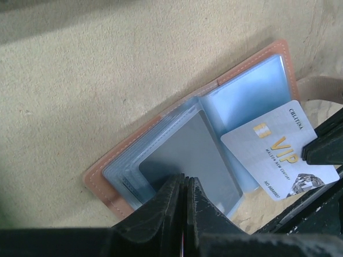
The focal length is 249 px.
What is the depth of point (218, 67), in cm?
16.9
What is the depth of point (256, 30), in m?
0.176
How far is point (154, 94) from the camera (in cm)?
15.0
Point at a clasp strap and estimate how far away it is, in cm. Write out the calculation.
Location: (330, 90)
Opposite edges: (327, 101), (329, 77)
Apparent size = √((329 - 327)² + (101 - 77)²) = 24 px
Real size ≈ 1.8 cm
Distance = focal length × real size / apparent size = 249 × 1.8 / 24 = 18.7 cm
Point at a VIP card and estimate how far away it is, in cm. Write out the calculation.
Location: (278, 153)
Opposite edges: (249, 173), (316, 138)
Apparent size = √((316 - 249)² + (173 - 138)²) = 76 px
Real size ≈ 5.4 cm
Distance = focal length × real size / apparent size = 249 × 5.4 / 76 = 17.7 cm
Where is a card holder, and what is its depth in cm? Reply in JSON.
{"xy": [246, 92], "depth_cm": 16.7}
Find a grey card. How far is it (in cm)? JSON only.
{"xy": [198, 153], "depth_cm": 15.5}
